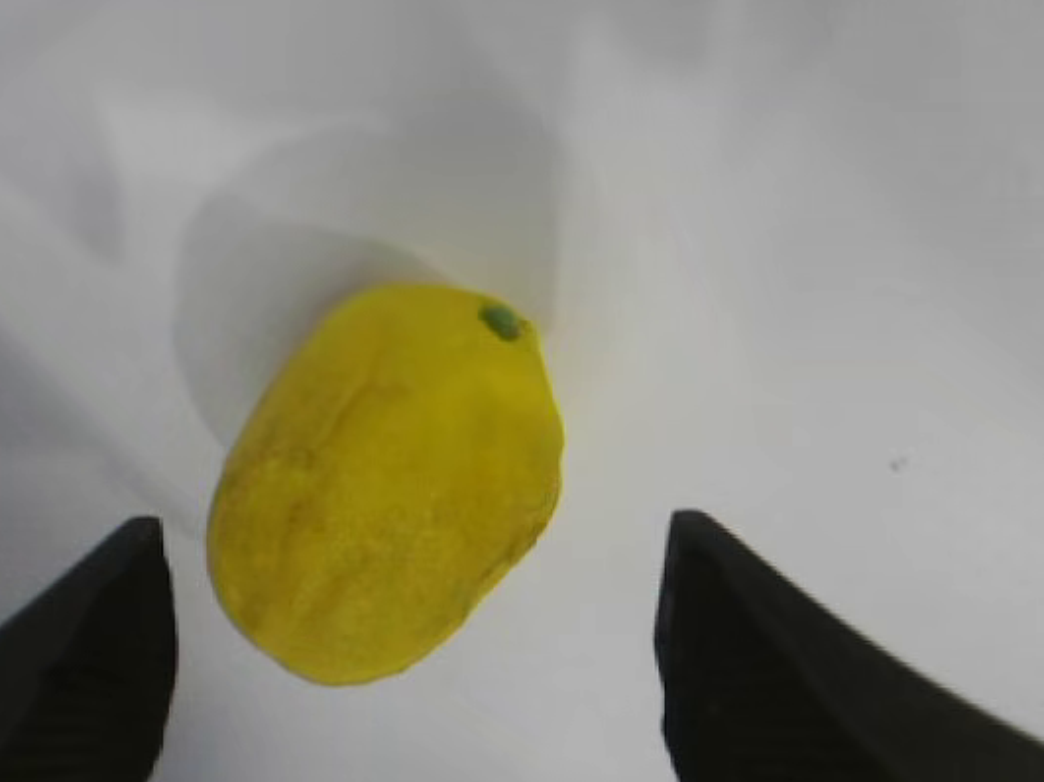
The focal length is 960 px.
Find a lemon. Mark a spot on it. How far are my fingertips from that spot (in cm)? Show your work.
Where the fingertips would meet: at (409, 580), depth ≈ 12.1 cm
Lemon: at (390, 474), depth ≈ 12.6 cm
Ahead = object depth - fingertip depth = 12.6 - 12.1 = 0.5 cm
Right of the fingertips ≈ -0.3 cm
Down from the fingertips ≈ -1.3 cm
Straight-line distance = sqrt(ahead^2 + right^2 + down^2) = sqrt(0.5^2 + (-0.3)^2 + (-1.3)^2) = 1.4 cm
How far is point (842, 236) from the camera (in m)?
0.144
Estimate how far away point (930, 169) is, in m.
0.138
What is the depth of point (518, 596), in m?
0.181
